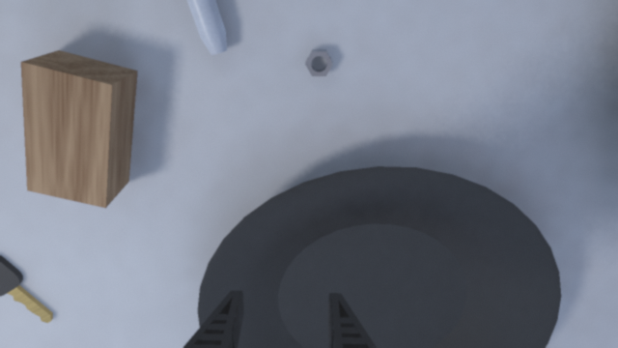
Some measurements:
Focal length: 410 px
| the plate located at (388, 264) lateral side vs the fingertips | Right |
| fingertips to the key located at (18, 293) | 16.2 cm |
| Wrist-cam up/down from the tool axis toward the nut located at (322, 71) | Up |
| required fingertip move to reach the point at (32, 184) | Left by 10.3 cm, up by 3.2 cm, forward by 3.2 cm |
